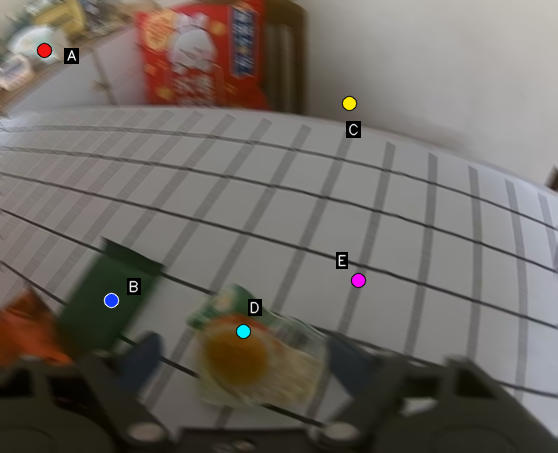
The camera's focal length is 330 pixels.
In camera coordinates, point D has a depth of 131mm.
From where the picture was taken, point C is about 891mm away.
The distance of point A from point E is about 805mm.
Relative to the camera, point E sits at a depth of 184mm.
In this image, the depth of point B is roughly 172mm.
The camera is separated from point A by 529mm.
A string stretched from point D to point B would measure 95mm.
